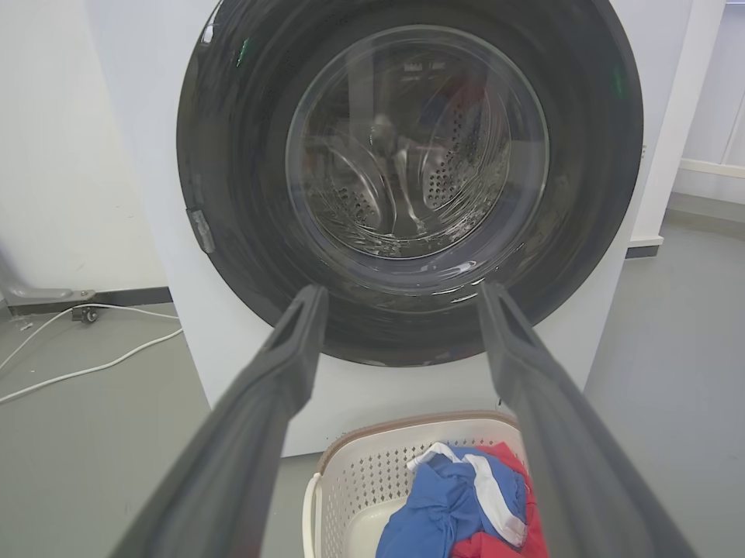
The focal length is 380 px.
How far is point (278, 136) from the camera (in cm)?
39.9
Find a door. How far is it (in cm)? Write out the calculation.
Position in the image: (237, 155)
Edge pixels: (181, 183), (632, 183)
Size in pixels = 632 - 181 = 451 px
Physical size ≈ 48.8 cm
Distance = focal length · physical size / size in pixels = 380 · 48.8 / 451 = 41.1 cm
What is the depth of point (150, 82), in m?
0.347
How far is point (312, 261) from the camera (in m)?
0.463
